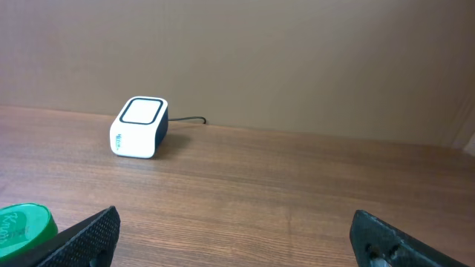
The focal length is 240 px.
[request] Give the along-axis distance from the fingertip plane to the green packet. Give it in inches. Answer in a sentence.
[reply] Moving straight along its axis, the tool tip reaches the level of the green packet after 3.1 inches.
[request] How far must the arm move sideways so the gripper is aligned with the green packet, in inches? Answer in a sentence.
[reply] The side-to-side move that centers the gripper on the green packet is 7.0 inches to the left.
